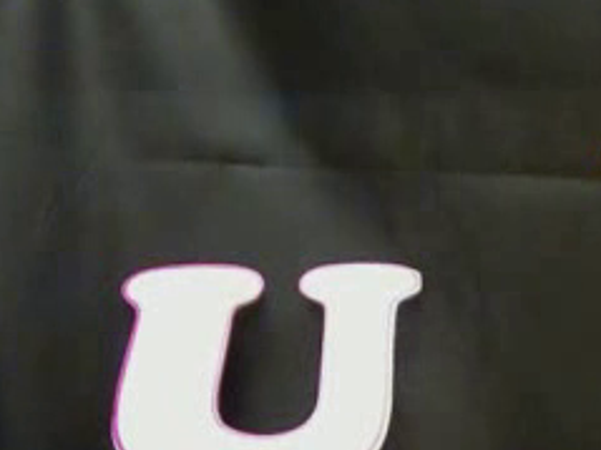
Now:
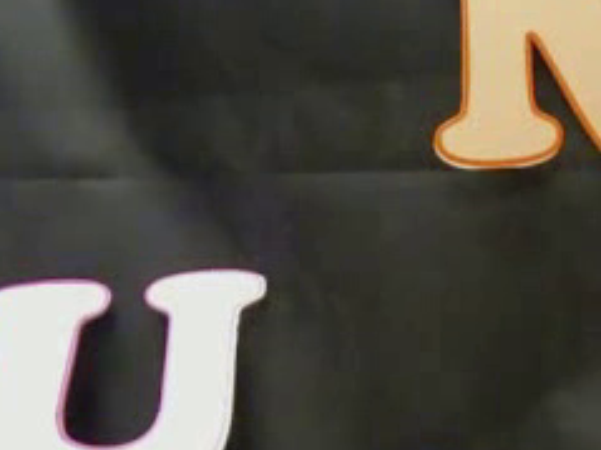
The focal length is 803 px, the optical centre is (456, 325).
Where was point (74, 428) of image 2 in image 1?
[229, 415]
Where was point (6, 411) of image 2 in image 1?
[158, 395]
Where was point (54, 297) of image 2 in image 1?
[205, 283]
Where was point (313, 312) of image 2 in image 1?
[466, 310]
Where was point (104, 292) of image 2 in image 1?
[257, 280]
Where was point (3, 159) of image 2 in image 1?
[154, 141]
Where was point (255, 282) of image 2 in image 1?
[410, 277]
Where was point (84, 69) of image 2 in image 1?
[242, 55]
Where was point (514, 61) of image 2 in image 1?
out of view
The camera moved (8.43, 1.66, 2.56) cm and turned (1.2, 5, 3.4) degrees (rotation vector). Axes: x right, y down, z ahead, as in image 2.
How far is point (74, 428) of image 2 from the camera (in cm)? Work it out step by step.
In image 1: (229, 415)
Lens distortion: too large to triangulate
Depth by eye ≈ 77.5 cm
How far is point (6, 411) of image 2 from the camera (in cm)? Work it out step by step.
In image 1: (158, 395)
Lens distortion: too large to triangulate
Depth by eye ≈ 67.3 cm
